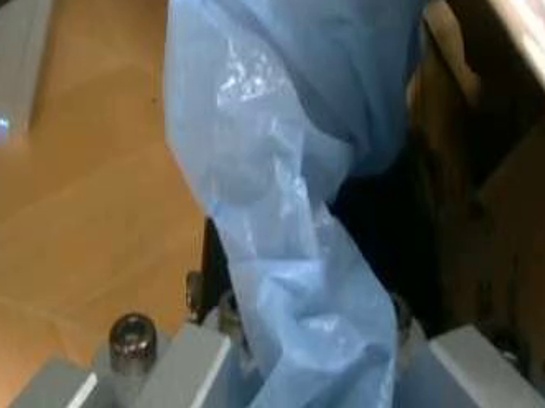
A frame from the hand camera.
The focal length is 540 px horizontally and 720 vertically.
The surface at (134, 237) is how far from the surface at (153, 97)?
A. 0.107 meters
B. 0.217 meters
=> B
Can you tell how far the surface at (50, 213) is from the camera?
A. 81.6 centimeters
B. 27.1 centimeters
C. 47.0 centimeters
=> A
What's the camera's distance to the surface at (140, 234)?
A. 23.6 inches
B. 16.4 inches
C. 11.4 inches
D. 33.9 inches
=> D
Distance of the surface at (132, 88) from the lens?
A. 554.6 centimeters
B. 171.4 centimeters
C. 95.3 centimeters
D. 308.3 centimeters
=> C
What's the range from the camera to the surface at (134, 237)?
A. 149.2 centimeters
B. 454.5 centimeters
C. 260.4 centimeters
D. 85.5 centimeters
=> D
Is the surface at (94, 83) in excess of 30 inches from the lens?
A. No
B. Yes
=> B
